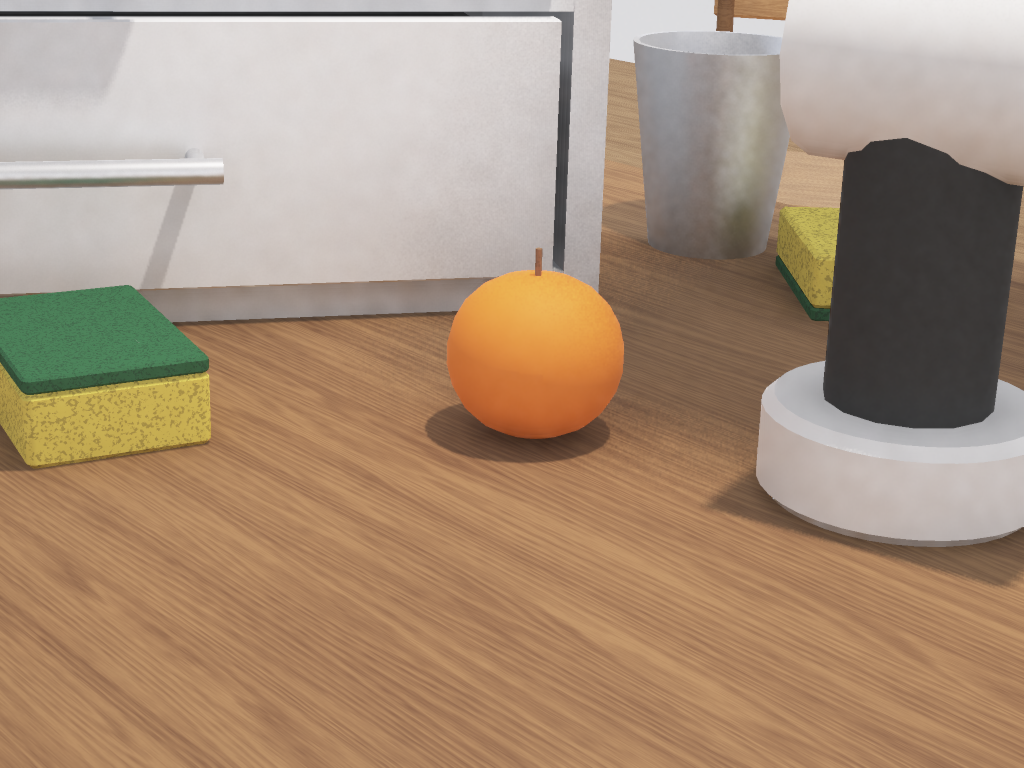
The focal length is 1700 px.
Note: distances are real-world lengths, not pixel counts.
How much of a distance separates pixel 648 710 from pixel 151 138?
38.2 cm

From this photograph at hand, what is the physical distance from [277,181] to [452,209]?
79mm

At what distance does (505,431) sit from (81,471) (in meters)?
0.152

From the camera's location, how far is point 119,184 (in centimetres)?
69.3

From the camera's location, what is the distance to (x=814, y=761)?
1.411ft

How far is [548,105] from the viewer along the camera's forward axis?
758mm

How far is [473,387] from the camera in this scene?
616mm

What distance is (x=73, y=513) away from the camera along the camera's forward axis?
56.2 centimetres

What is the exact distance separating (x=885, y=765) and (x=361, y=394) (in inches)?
12.16

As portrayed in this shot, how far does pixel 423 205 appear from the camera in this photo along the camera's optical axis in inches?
29.91

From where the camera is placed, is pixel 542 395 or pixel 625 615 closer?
pixel 625 615

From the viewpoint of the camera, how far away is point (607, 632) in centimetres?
49.3

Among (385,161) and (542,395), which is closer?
(542,395)

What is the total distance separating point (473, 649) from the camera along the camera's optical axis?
48.1cm

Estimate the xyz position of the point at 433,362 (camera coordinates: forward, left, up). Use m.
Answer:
(0.721, 0.033, 0.009)

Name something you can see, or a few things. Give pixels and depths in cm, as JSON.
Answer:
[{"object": "sponge", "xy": [98, 377], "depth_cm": 59.5}]

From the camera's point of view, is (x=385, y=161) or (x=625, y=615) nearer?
(x=625, y=615)

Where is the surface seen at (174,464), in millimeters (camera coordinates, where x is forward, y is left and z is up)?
(605, 120, -29)
